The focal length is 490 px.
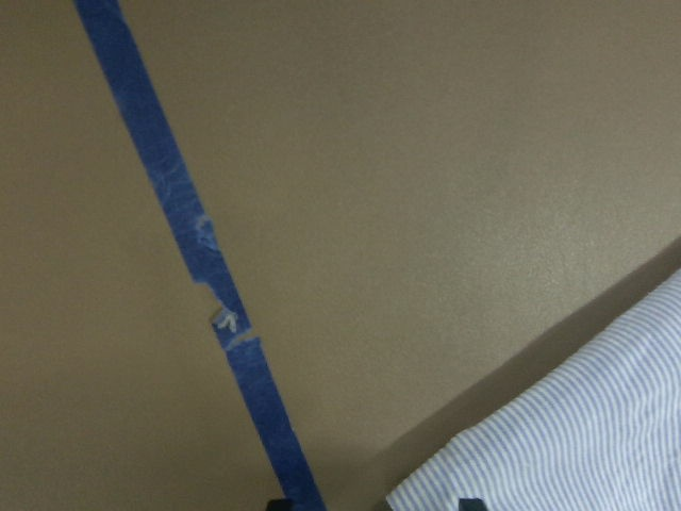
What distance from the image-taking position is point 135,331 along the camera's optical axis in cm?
13.5

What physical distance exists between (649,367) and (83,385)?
18.0 cm

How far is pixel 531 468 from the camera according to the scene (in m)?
0.163

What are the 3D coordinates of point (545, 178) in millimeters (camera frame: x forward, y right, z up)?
(169, 70, 27)

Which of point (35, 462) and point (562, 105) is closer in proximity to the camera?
point (35, 462)

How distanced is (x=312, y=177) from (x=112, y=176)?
5.4 cm

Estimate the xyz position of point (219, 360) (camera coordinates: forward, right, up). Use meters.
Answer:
(0.143, -0.035, -0.030)

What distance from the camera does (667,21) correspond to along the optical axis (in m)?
0.177

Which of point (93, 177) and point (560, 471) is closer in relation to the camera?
point (93, 177)

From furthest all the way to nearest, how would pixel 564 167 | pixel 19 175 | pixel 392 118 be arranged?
pixel 564 167
pixel 392 118
pixel 19 175

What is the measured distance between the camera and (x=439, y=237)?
160 millimetres

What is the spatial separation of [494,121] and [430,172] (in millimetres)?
28

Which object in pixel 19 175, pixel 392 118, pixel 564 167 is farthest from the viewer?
pixel 564 167

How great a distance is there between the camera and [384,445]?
0.535 ft

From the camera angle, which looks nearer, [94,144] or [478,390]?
[94,144]

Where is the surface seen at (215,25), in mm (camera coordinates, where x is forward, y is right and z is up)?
(132, -33, 62)

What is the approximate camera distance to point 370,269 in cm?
15.4

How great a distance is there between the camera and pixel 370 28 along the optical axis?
0.145 meters

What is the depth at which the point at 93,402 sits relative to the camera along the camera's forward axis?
134mm

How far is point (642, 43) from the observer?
174 mm

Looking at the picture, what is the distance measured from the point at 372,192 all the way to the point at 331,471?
8.9 cm

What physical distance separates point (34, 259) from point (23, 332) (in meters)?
0.019
